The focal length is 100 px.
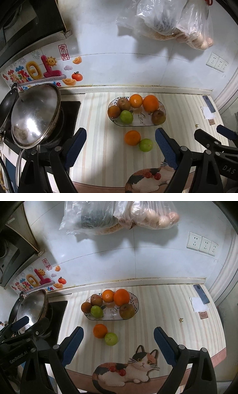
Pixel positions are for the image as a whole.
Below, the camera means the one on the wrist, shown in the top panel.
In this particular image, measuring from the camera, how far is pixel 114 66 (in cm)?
42.5

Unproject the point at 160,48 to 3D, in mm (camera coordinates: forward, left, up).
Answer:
(347, -174, 204)

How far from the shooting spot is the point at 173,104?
491 mm

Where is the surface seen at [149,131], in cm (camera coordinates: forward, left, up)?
(39.9, -13.9, -15.4)

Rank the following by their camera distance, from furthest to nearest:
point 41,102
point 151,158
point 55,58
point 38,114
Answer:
point 55,58 > point 151,158 > point 41,102 > point 38,114

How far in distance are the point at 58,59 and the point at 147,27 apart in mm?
396

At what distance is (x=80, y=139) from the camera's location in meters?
0.10

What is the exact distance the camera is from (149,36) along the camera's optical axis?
0.901ft

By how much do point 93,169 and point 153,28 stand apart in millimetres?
510

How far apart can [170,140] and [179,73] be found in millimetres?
485

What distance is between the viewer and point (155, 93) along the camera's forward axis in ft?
1.77

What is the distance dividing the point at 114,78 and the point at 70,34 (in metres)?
0.30

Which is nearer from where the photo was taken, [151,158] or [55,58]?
[151,158]

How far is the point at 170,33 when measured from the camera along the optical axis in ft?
0.72

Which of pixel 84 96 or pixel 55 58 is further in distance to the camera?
pixel 84 96

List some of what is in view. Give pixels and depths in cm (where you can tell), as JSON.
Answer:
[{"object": "dark wok", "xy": [5, 111]}, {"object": "patterned oval plate", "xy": [144, 123], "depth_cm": 41.2}, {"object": "loose green fruit", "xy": [145, 145], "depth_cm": 31.1}]

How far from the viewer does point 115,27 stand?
28.3 centimetres

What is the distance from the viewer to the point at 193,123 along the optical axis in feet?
1.34
